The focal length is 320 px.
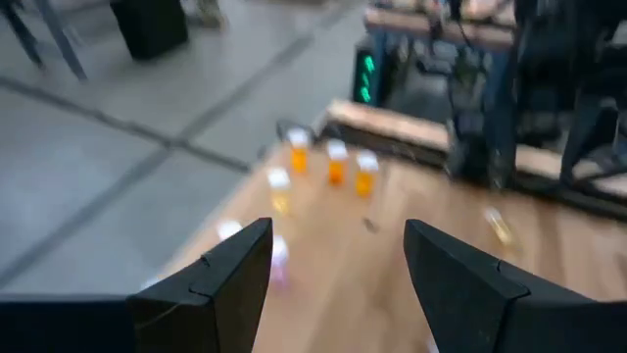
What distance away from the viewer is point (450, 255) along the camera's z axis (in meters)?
0.077

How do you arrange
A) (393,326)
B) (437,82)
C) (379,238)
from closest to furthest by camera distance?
(393,326) < (379,238) < (437,82)

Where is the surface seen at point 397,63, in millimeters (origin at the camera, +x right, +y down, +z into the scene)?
(601, -849, 2322)

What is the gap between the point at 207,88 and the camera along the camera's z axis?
2699 mm

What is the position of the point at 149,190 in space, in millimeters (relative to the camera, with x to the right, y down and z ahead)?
(-962, 68, 1829)

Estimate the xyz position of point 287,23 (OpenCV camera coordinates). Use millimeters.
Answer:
(-340, -1894, 3840)

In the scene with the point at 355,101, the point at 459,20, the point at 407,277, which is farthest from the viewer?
the point at 355,101

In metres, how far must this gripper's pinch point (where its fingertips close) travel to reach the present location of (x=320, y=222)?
0.334

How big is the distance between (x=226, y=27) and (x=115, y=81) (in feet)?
4.854

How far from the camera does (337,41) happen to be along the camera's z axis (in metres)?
3.430

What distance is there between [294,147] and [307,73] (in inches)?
102.51

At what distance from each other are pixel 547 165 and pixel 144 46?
3.261 m

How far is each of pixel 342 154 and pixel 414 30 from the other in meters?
1.320

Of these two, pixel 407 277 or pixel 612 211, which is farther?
pixel 612 211

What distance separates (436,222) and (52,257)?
5.751 ft

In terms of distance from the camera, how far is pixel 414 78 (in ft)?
8.782

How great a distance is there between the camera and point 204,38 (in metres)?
3.447

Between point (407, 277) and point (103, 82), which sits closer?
point (407, 277)

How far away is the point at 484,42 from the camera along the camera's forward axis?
1.396 metres

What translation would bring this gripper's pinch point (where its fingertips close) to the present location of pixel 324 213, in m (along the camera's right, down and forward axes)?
(0.003, 0.030, 0.345)

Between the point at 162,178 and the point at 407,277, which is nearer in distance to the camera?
the point at 407,277

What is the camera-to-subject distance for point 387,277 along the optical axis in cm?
54.1

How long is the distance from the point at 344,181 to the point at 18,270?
1753 mm

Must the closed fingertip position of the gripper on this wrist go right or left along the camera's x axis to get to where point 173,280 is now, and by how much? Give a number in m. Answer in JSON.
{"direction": "left", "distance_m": 0.039}

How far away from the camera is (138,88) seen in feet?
8.801

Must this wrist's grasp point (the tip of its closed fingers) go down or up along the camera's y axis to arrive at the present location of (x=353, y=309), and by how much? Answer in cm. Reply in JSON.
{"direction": "down", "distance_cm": 18.8}

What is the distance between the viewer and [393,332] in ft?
1.563
